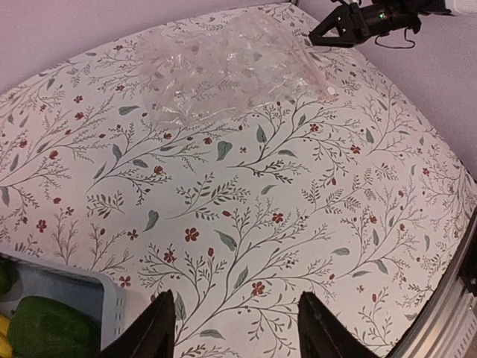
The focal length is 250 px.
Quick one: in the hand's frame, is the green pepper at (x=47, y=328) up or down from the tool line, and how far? 10.5cm down
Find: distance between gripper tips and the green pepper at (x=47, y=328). 20.2cm
